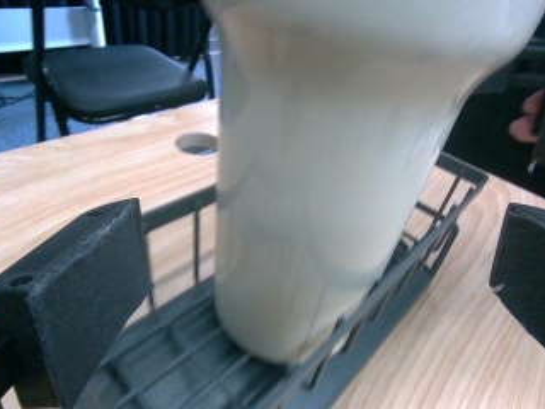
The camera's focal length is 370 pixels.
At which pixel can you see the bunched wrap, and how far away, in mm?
I can't spot any bunched wrap.

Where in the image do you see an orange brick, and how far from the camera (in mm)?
I'd need a view that shows the orange brick, and this one doesn't.

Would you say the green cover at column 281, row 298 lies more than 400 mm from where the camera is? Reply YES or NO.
I don't see any green cover in this image.

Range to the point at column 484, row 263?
Its depth is about 315 mm.

